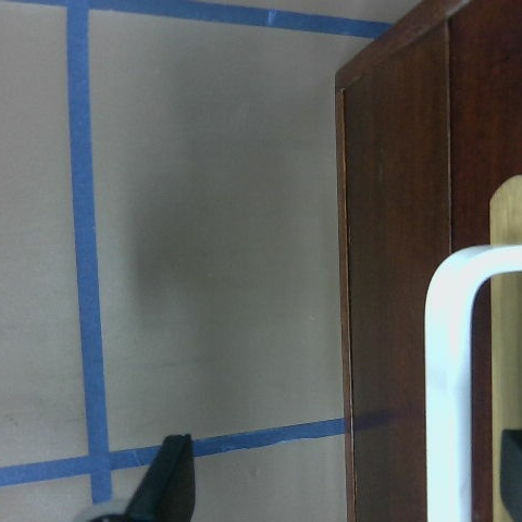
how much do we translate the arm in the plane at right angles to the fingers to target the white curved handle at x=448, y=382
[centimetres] right: 2.9, then up: 2.5
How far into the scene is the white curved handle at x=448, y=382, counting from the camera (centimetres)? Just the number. 14.4
